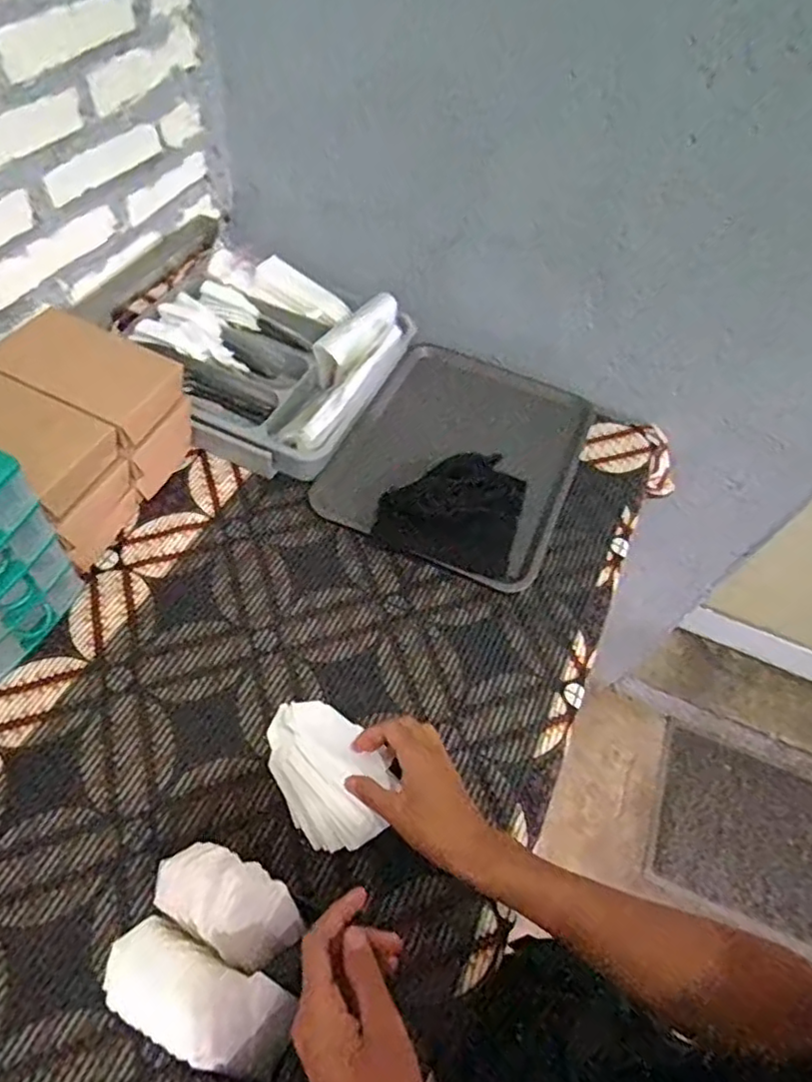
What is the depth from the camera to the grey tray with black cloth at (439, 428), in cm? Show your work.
Edges: (351, 427), (561, 509)
True size across the line of sight ≈ 29.5 cm
Size in pixels = √((561 − 351)² + (509 − 427)²) = 225 px
Focal length ≈ 630 px
Depth = focal length × true size / size in pixels = 630 × 29.5 / 225 = 82.6 cm
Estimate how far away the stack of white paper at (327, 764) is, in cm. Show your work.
Edges: (329, 704), (329, 853)
True size across the line of sight ≈ 13.8 cm
Size in pixels = 853 − 704 = 149 px
Depth = focal length × true size / size in pixels = 630 × 13.8 / 149 = 58.3 cm
